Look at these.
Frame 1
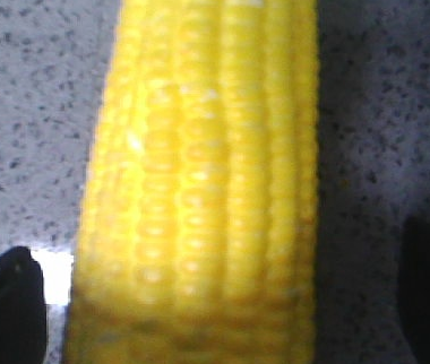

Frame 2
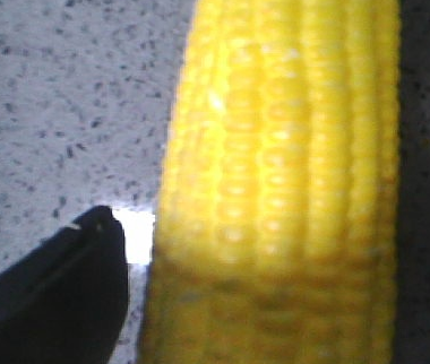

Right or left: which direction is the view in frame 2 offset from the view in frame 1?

Left

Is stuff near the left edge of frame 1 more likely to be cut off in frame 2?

No

